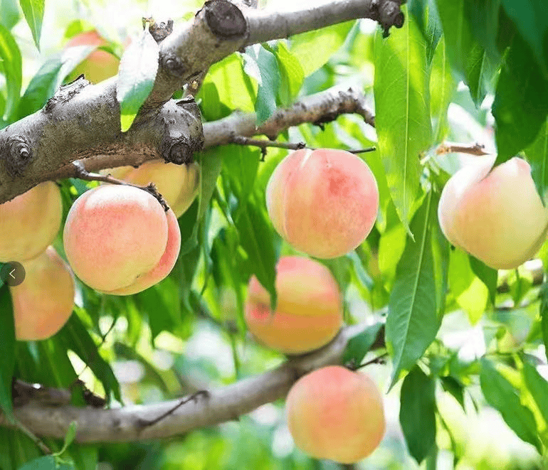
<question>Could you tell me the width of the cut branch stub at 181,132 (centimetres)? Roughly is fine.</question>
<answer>2 centimetres</answer>
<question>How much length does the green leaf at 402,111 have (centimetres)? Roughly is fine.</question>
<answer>14 centimetres</answer>
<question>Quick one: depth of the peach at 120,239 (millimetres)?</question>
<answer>759 millimetres</answer>
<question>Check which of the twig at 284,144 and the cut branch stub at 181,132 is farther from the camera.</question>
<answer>The twig</answer>
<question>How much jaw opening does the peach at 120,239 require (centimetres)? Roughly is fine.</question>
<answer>7 centimetres</answer>
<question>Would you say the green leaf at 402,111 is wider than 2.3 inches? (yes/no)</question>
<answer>No</answer>
